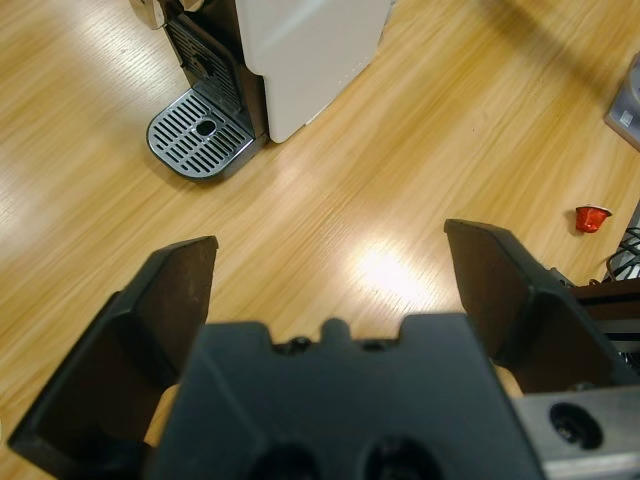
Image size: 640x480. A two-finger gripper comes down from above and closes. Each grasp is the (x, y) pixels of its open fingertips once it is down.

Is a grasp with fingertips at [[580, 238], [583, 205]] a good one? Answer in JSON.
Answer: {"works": true}

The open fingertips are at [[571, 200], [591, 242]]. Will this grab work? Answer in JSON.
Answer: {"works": true}

